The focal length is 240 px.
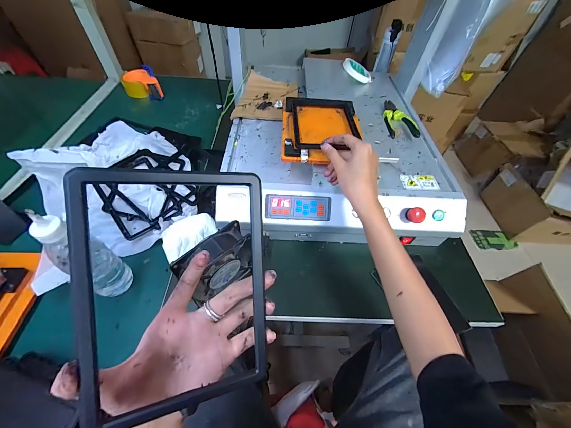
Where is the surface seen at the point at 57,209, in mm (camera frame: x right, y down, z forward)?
(-484, -10, 513)

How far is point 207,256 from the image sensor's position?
205 millimetres

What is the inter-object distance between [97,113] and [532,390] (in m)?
1.553

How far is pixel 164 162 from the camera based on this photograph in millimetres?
550

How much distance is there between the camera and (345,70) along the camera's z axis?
0.685 meters

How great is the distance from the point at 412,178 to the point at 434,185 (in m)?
0.041

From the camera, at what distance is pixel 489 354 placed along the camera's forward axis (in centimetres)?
83.5

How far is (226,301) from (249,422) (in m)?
0.352

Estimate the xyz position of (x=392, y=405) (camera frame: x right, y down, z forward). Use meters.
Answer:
(0.206, 0.370, 0.466)

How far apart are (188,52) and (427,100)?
1.632m

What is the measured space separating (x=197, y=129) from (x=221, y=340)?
0.682 m

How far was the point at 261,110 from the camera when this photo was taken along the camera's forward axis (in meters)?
0.570

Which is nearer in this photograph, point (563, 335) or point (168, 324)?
point (168, 324)

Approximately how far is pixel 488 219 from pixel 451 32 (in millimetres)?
1573

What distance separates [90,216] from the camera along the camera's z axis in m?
0.476

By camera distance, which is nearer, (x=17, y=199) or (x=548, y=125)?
(x=17, y=199)

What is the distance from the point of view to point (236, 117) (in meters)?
0.559

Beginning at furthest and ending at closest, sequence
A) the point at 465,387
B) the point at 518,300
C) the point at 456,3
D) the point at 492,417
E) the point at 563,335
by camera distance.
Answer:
the point at 518,300
the point at 563,335
the point at 456,3
the point at 465,387
the point at 492,417

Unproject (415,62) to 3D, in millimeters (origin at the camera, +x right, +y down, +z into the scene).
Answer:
(344, -403, 641)

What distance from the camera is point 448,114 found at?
4.631 feet

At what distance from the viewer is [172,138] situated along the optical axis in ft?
2.144

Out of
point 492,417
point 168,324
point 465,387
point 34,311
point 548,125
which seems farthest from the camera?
point 548,125

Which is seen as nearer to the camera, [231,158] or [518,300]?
[231,158]
